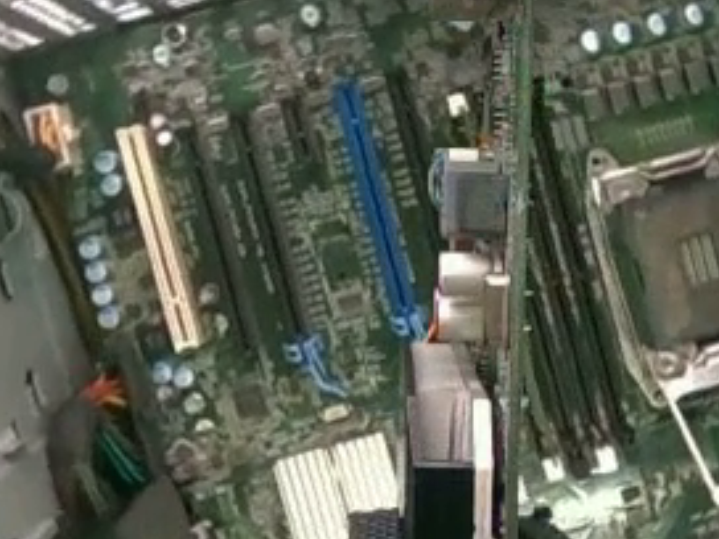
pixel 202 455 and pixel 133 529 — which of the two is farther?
pixel 202 455

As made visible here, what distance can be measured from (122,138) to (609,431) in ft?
0.71

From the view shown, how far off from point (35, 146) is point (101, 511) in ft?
0.41

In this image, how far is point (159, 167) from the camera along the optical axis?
1.313ft

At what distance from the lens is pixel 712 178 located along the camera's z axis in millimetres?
397

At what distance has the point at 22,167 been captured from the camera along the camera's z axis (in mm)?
346

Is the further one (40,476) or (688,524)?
(688,524)

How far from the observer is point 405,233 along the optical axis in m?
0.40

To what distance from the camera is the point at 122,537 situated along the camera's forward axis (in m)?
0.32

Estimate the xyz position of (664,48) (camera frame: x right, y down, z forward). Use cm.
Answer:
(11.8, -8.6, 39.5)

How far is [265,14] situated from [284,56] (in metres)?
0.02

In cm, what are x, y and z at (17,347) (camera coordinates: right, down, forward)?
(-11.2, 2.5, 34.7)

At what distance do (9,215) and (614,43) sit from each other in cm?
23.2

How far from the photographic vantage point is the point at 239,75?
0.40 metres

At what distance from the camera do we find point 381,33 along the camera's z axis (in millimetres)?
398

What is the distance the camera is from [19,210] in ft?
1.19

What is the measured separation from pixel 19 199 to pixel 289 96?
0.11 meters

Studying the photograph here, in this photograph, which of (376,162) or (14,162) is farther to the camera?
(376,162)

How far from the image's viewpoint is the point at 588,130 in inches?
15.65

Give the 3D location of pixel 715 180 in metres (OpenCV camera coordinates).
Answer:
(0.138, -0.034, 0.397)

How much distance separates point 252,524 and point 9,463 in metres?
0.12
